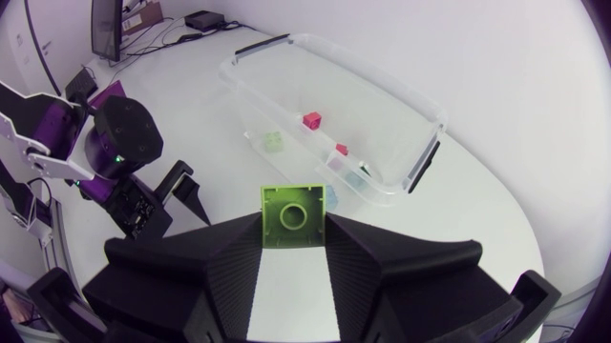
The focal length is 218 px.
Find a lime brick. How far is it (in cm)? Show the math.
Position in the image: (293, 212)
Endpoints: (292, 185), (294, 246)
Span in the image = sqrt((294 - 292)^2 + (246 - 185)^2) = 61 px
True span ≈ 2.9 cm
Distance = focal length * true span / span in the image = 218 * 2.9 / 61 = 10.4 cm
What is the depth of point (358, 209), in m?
0.337
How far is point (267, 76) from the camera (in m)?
0.347
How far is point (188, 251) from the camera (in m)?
0.046
